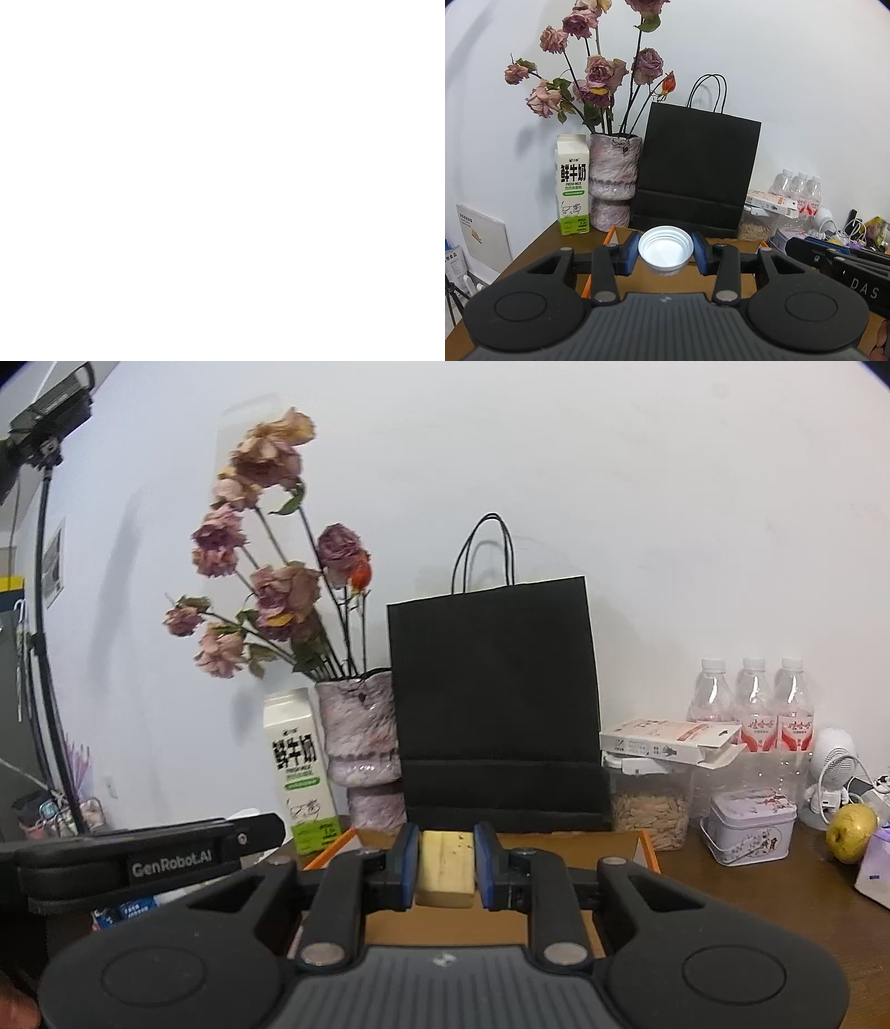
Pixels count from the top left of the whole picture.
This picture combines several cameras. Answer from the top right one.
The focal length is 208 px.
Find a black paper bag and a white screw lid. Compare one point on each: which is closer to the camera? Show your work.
Black paper bag: pixel (695, 177), depth ~ 45.9 cm
White screw lid: pixel (665, 254), depth ~ 12.6 cm
Comparison: 12.6 < 45.9
Closer to the camera: white screw lid
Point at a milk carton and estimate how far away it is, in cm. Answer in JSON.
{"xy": [573, 186], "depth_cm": 42.7}
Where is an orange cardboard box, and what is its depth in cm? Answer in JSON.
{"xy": [612, 232], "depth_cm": 37.6}
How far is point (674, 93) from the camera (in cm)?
51.1
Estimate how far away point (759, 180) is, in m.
0.565
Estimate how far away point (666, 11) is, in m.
0.440
